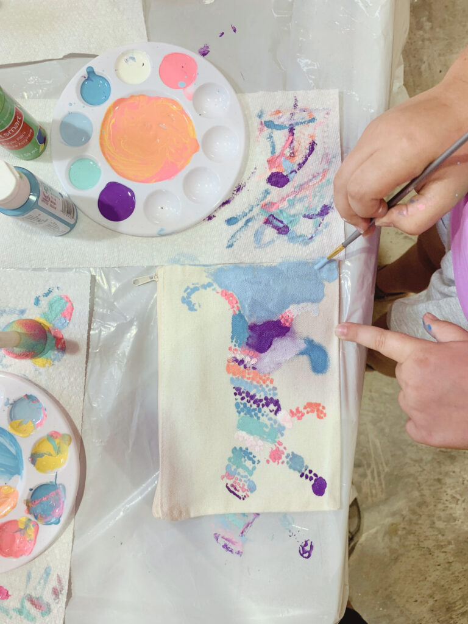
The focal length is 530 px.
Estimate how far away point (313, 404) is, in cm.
45.4
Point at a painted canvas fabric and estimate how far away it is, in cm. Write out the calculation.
Location: (247, 389)
Endpoints: (243, 512), (253, 265)
Size in pixels = √((253 − 243)² + (512 − 265)²) = 247 px
Real size ≈ 21.3 cm
Distance = focal length × real size / size in pixels = 530 × 21.3 / 247 = 45.7 cm
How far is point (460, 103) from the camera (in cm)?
35.9
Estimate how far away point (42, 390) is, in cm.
45.8
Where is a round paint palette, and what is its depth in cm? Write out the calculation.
Location: (148, 138)
Endpoints: (60, 180), (236, 97)
Size in pixels = √((236 − 60)² + (180 − 97)²) = 195 px
Real size ≈ 17.3 cm
Distance = focal length × real size / size in pixels = 530 × 17.3 / 195 = 47.0 cm
